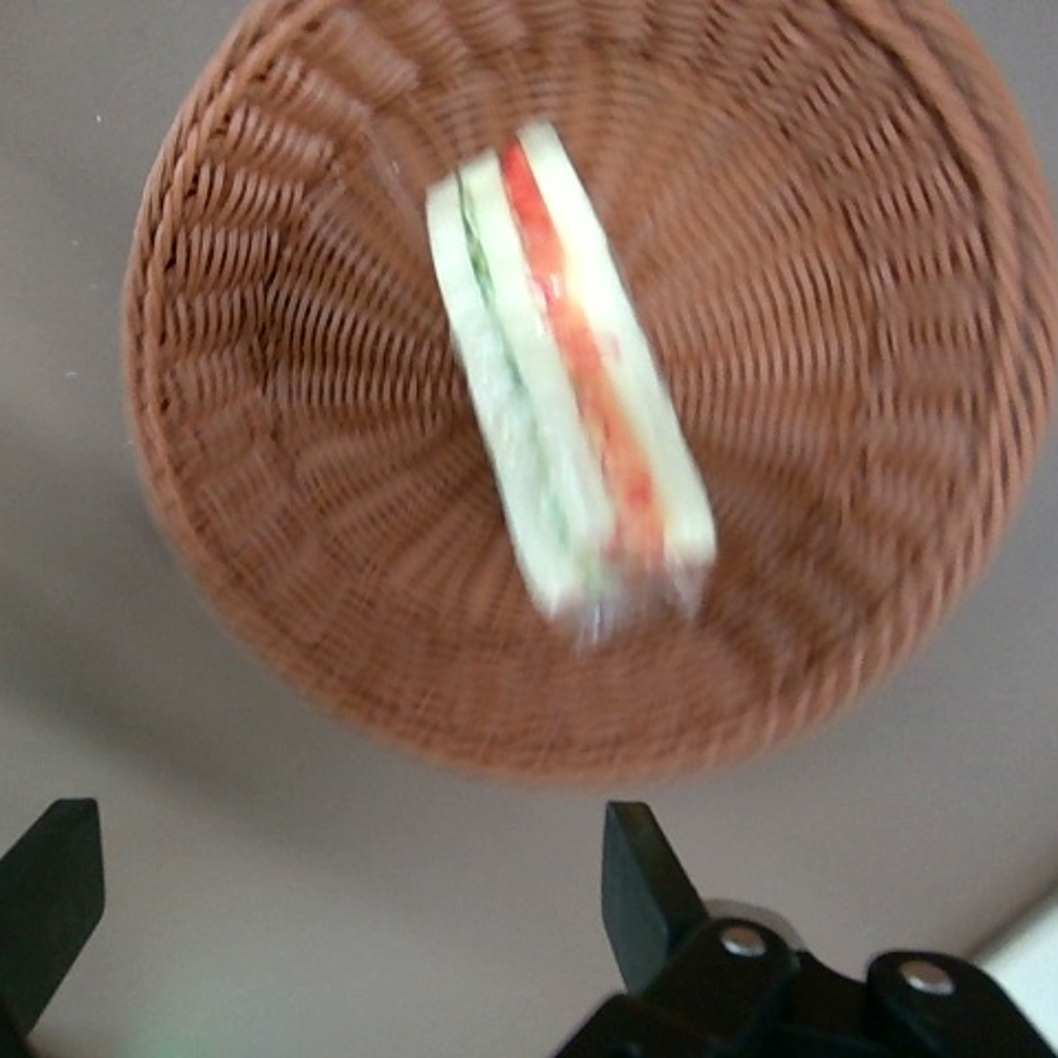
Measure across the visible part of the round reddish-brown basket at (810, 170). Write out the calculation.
True span ≈ 29.2 cm
Opposite edges: (131, 391), (1054, 391)
Span in pixels = 1054 - 131 = 923 px
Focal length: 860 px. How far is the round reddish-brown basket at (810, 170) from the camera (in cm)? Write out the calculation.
Distance from the camera = focal length · true span / span in pixels = 860 · 29.2 / 923 = 27.2 cm
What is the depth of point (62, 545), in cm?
38.7
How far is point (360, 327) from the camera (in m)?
0.317
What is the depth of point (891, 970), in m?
0.097
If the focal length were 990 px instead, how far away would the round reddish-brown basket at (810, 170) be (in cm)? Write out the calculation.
Distance from the camera = focal length · true span / span in pixels = 990 · 29.2 / 923 = 31.3 cm
